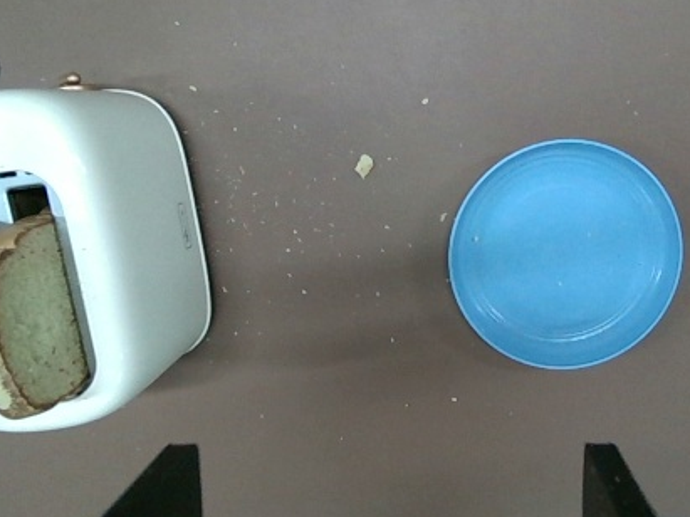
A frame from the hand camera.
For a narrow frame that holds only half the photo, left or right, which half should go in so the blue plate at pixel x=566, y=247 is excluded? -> left
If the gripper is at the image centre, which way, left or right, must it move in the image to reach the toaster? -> left
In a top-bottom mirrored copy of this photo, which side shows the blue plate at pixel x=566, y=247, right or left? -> right
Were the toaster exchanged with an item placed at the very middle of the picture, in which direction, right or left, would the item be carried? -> left
